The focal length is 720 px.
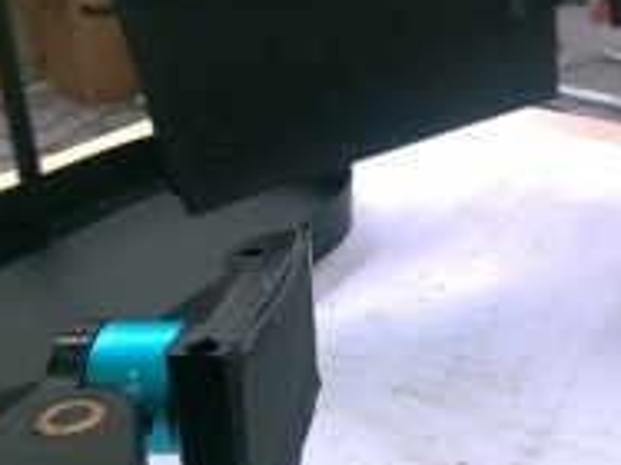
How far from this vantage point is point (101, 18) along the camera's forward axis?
255.6 cm

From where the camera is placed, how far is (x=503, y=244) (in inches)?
16.01

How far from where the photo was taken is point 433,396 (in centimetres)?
29.0

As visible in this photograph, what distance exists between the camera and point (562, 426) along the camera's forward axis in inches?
10.66

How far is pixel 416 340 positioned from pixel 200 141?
12.8 centimetres

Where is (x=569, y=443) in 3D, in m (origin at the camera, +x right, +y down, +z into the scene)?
(0.100, 0.081, 0.262)

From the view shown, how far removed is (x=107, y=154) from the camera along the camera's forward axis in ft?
1.52

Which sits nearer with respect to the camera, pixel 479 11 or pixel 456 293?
pixel 479 11

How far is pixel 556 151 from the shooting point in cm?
53.9

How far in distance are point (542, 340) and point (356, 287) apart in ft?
0.32

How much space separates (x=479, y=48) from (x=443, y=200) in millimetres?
159

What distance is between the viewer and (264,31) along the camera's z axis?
0.950 feet

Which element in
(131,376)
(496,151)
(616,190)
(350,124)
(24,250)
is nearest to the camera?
(131,376)

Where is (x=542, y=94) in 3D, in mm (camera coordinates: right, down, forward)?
(111, -66, 333)

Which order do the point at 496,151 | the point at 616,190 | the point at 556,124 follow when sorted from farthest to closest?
the point at 556,124 → the point at 496,151 → the point at 616,190

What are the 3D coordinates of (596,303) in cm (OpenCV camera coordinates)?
(14.6, 3.6, 34.8)

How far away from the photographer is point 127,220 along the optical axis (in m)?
0.45

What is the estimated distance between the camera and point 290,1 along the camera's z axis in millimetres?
288

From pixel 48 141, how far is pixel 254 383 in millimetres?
2405

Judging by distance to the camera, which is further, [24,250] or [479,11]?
[24,250]

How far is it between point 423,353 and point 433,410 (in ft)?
0.12

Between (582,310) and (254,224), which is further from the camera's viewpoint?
(254,224)

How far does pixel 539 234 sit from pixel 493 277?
6.3cm
